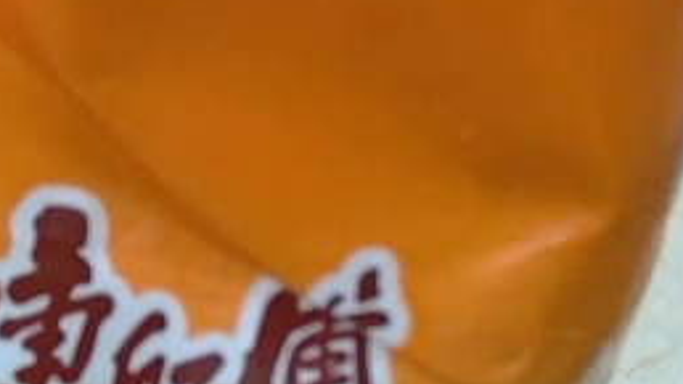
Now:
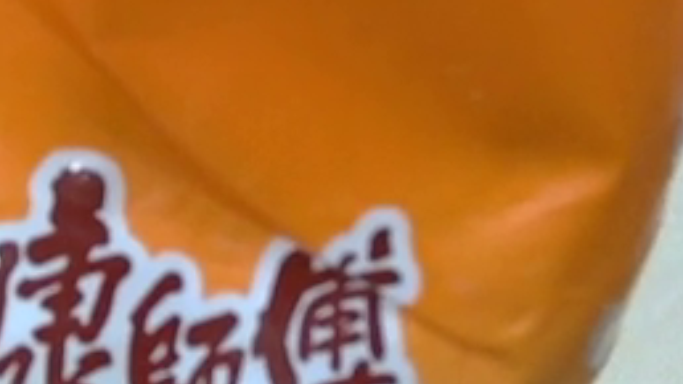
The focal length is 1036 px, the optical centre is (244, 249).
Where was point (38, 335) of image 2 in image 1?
moved
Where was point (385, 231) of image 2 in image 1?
moved
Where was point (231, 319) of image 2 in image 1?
moved
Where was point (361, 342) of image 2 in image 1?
moved
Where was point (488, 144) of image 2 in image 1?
moved
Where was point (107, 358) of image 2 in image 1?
moved
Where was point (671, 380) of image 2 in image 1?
out of view
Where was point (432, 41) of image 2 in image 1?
moved
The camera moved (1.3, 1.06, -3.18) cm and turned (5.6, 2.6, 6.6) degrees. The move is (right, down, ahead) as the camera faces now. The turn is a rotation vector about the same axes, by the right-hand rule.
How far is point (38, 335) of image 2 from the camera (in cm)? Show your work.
In image 1: it moved, so can't triangulate
Depth ≈ 5.2 cm
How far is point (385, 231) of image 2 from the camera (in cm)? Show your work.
In image 1: it moved, so can't triangulate
Depth ≈ 5.2 cm
